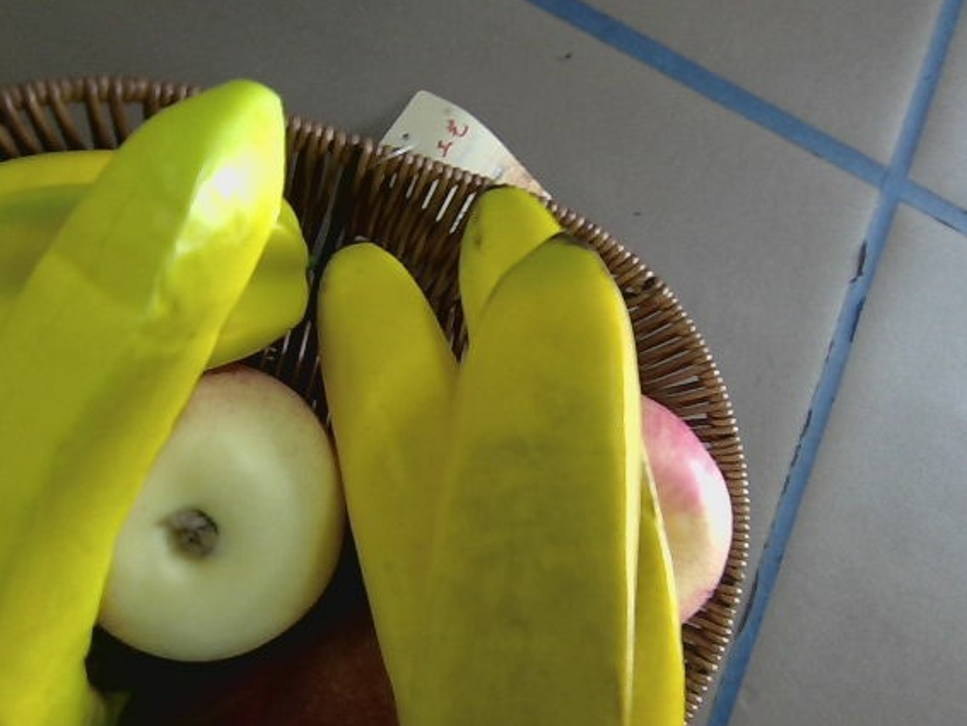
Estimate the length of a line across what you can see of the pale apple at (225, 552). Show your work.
Real size ≈ 7.4 cm
Edge pixels: (173, 658), (302, 400)
Apparent size = √((302 - 173)² + (658 - 400)²) = 288 px
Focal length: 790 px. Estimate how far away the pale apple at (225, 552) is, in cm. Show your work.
Depth = focal length · real size / apparent size = 790 · 7.4 / 288 = 20.3 cm
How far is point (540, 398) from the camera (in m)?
0.130
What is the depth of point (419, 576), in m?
0.173
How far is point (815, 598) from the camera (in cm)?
34.0
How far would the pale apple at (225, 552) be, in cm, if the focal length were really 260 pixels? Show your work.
Depth = focal length · real size / apparent size = 260 · 7.4 / 288 = 6.7 cm
